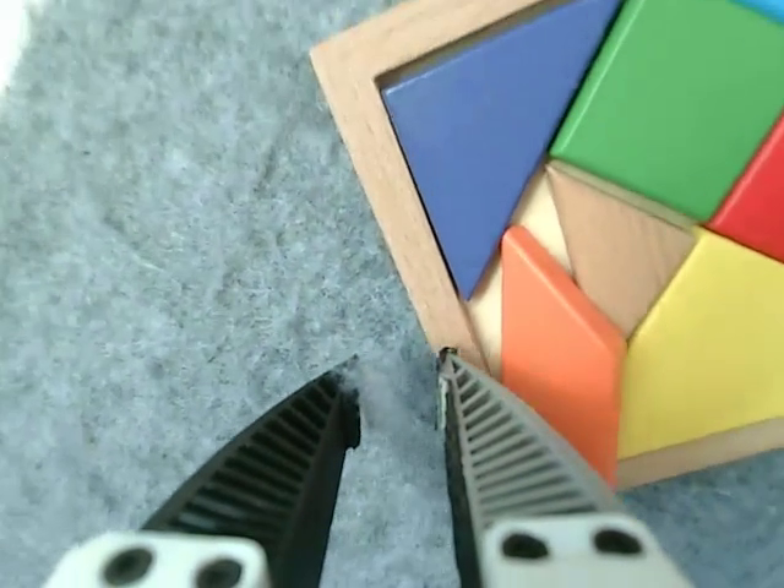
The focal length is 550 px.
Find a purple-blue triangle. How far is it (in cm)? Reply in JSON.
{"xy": [490, 110], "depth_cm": 10.9}
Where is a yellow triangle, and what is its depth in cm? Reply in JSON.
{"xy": [698, 355], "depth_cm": 12.2}
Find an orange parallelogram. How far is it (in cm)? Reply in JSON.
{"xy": [557, 349], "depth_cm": 12.1}
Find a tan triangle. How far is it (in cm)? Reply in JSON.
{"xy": [619, 245], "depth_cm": 11.6}
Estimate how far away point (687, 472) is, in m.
0.143
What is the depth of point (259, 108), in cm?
11.9
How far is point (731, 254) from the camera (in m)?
0.113
